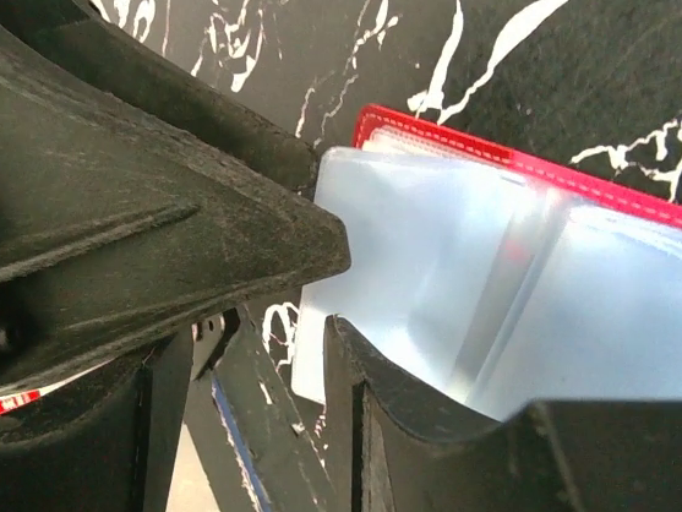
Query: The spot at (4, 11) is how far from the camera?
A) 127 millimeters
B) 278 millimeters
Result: A
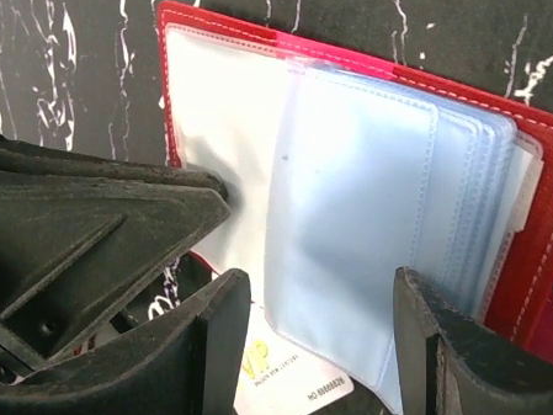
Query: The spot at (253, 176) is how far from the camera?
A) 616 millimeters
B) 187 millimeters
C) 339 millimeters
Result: B
